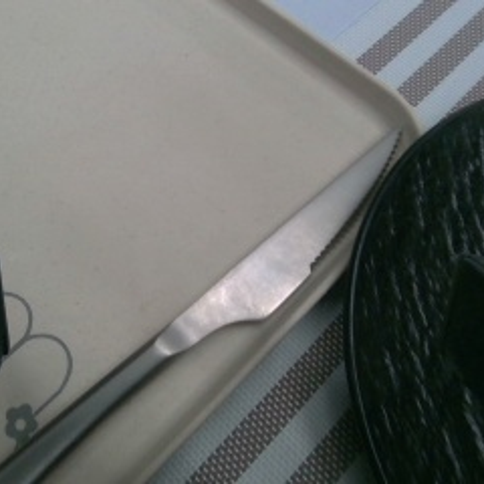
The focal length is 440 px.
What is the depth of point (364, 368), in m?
0.131
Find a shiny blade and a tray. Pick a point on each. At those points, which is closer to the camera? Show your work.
Shiny blade: pixel (251, 291), depth ~ 15.8 cm
Tray: pixel (91, 138), depth ~ 18.5 cm
Compare the depths: 15.8 < 18.5
Closer to the camera: shiny blade
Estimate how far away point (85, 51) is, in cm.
20.0
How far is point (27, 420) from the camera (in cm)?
14.7
